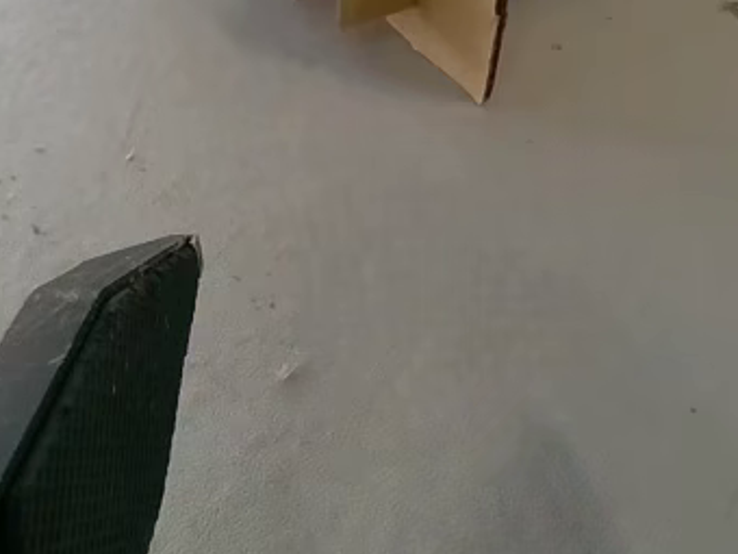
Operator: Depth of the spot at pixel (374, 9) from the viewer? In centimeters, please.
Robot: 18.4 cm
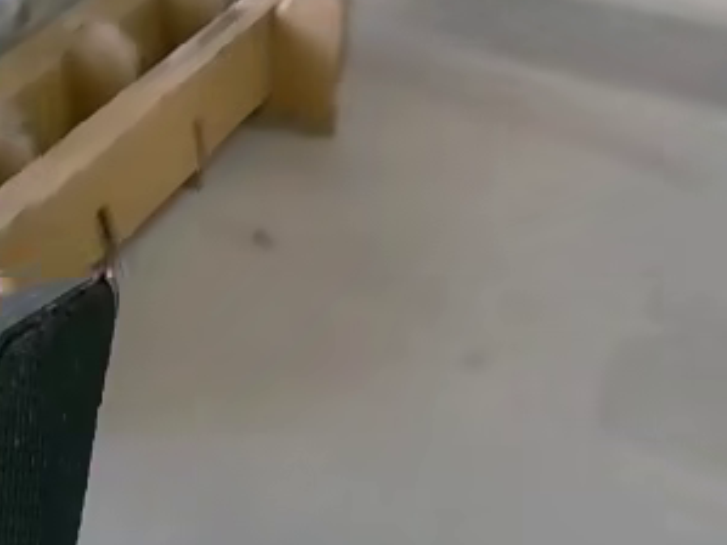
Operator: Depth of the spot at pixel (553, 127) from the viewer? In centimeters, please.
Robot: 31.6 cm
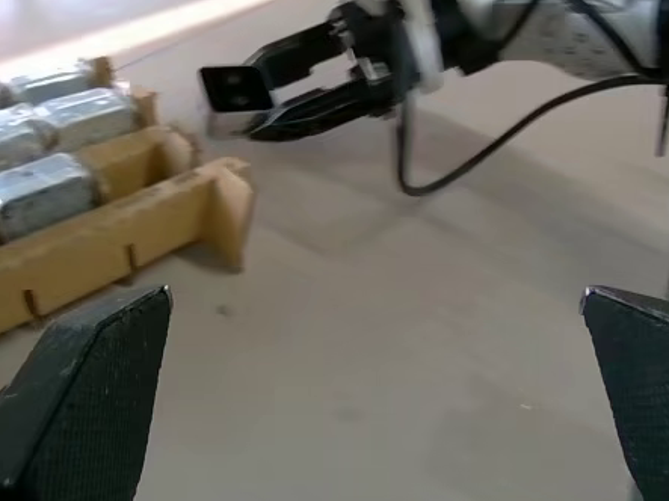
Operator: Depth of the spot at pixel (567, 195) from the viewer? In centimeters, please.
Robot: 35.4 cm
